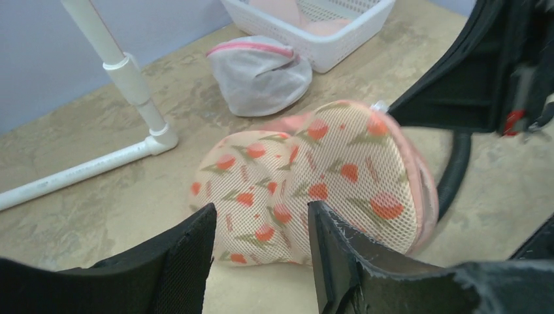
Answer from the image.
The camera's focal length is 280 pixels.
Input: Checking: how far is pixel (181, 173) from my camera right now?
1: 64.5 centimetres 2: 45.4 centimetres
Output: 2
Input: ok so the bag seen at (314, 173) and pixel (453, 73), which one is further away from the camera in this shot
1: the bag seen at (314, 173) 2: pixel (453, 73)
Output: 1
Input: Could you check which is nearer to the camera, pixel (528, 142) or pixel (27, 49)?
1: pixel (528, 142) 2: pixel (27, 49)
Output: 1
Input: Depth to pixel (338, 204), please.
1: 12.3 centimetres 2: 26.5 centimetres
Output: 2
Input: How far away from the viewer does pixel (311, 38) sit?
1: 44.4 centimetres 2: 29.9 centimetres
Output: 1
